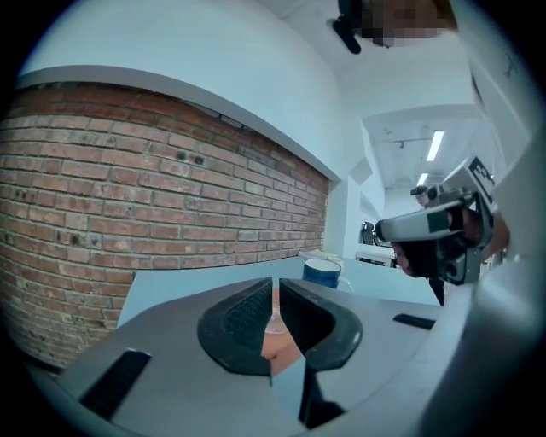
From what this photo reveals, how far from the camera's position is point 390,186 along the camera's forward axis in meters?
3.644

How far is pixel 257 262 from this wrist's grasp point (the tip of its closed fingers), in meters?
0.584

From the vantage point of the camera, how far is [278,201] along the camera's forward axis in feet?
2.406

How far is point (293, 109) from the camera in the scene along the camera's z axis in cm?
59.2

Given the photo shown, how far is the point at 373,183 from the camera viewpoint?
2150 millimetres

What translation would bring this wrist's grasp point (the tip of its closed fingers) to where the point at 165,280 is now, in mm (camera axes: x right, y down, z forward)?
(-365, 150, 209)

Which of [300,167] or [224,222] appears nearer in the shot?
[224,222]

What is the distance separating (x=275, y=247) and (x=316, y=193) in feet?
1.859

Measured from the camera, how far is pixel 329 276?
20.6 cm

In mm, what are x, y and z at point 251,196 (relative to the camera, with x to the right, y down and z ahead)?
(-120, -102, 615)

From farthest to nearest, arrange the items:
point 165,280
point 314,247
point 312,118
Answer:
1. point 314,247
2. point 312,118
3. point 165,280

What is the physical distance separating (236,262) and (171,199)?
38.7 centimetres

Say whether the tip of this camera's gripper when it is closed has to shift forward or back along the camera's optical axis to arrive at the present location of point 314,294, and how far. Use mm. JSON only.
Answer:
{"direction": "back", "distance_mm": 32}

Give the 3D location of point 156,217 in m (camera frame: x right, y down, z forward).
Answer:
(-0.417, -0.002, 0.356)

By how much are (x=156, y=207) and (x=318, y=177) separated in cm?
105.7

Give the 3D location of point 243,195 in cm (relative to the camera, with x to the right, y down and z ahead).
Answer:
(-15.1, -10.2, 58.7)

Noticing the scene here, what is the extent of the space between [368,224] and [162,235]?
2.790 metres

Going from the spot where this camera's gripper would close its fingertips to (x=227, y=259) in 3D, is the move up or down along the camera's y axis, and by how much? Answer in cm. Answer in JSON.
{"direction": "down", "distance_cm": 13.6}

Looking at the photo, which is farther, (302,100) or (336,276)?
(302,100)

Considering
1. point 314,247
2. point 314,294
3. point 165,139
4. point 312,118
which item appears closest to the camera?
point 314,294

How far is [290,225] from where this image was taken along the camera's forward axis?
0.811 m

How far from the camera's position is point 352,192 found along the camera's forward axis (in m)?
1.079

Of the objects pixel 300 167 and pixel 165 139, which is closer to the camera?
pixel 165 139

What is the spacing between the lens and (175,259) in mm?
401

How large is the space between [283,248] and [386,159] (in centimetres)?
382.2

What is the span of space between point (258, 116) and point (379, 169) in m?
4.163

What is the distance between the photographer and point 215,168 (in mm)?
491
